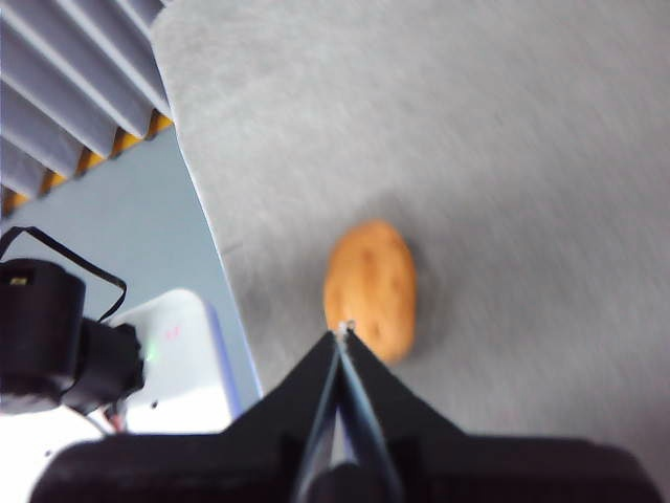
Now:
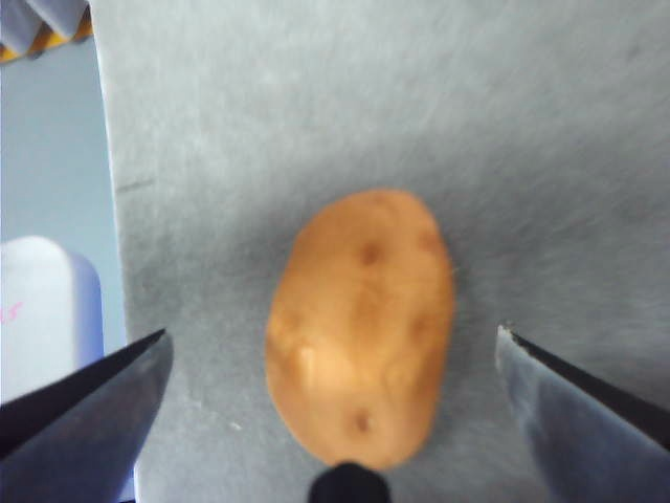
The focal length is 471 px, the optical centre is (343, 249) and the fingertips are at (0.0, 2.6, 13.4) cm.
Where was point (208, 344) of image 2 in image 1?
[291, 326]
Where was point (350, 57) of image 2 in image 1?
[341, 151]
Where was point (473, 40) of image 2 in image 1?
[409, 129]
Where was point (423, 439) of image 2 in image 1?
[409, 339]
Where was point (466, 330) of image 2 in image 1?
[430, 290]
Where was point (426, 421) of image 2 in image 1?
[408, 329]
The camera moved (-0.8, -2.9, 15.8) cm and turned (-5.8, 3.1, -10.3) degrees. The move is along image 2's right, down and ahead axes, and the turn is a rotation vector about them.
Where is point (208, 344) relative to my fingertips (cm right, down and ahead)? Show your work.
In image 1: (291, 326)
Lens distortion: small
Corrected for the turn = (291, 326) rotated by (5.8, -3.1, 10.3) degrees = (257, 266)
Parallax in y = 266 - 344 = -78 px
Pixels from centre = 266 - 249 = 17 px
Depth = (focal length * move down - pixels from centre * move ahead) / parallax = (471 * (-2.9) - 17 * 15.8) / (-78) = (-1365.9 - 268.6) / (-78) = -1634.5 / (-78) = 21.0 cm
Right of the camera = (x - centre x) * depth / focal length = (208 - 343) * 21.0 / 471 = -6.0 cm
Down from the camera = (y - centre y) * depth / focal length = (344 - 249) * 21.0 / 471 = 4.2 cm
Offset = (right, down, depth) - fingertips = (-6.0, 4.2, 21.0) - (0.0, 2.6, 13.4) = (-6.0, 1.6, 7.6) cm
Would the fingertips close on that exact spot? no
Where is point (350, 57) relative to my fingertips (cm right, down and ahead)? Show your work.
In image 1: (341, 151)
Lens distortion: small
Corrected for the turn = (341, 151) rotated by (5.8, -3.1, 10.3) degrees = (338, 99)
Parallax in y = 99 - 57 = 42 px
Pixels from centre = 99 - 249 = -150 px
Depth = (focal length * move down - pixels from centre * move ahead) / parallax = (471 * (-2.9) - (-150) * 15.8) / 42 = (-1365.9 - (-2370)) / 42 = 1004.1 / 42 = 23.9 cm
Right of the camera = (x - centre x) * depth / focal length = (350 - 343) * 23.9 / 471 = 0.4 cm
Down from the camera = (y - centre y) * depth / focal length = (57 - 249) * 23.9 / 471 = -9.7 cm
Offset = (right, down, depth) - fingertips = (0.4, -9.7, 23.9) - (0.0, 2.6, 13.4) = (0.4, -12.3, 10.5) cm
Would the fingertips close on that exact spot? no
